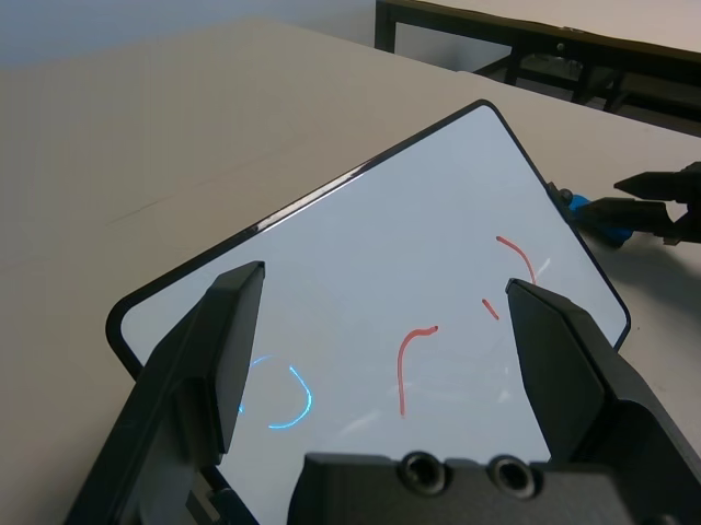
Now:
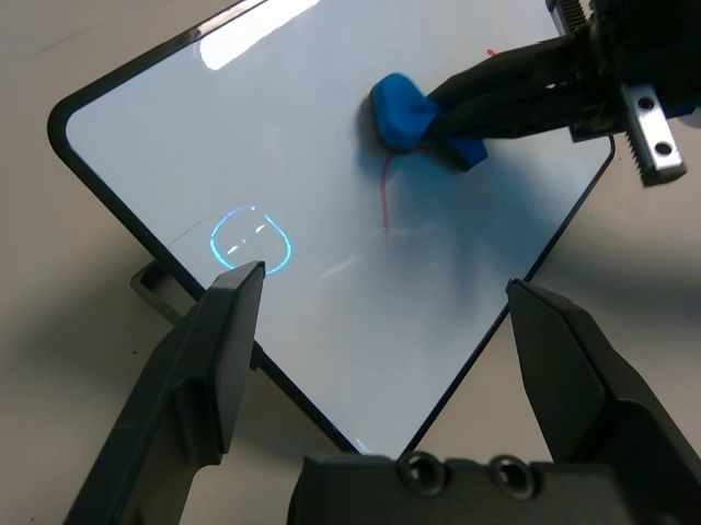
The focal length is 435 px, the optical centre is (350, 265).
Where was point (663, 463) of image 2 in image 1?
on the gripper
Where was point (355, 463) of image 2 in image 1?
on the gripper
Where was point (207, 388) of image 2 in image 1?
on the gripper
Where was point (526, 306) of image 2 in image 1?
on the gripper
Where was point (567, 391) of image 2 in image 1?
on the gripper
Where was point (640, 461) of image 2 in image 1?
on the gripper
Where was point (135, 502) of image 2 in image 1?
on the gripper
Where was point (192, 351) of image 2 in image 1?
on the gripper
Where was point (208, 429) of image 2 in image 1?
on the gripper
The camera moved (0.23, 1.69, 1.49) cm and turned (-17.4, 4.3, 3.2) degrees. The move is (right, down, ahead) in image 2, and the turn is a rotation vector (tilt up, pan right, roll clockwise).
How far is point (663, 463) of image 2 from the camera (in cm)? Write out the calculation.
Same point in image 1: it moves with the camera, so can't triangulate
Estimated depth ≈ 7.0 cm
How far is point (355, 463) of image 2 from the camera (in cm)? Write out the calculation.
Same point in image 1: it moves with the camera, so can't triangulate
Estimated depth ≈ 6.0 cm
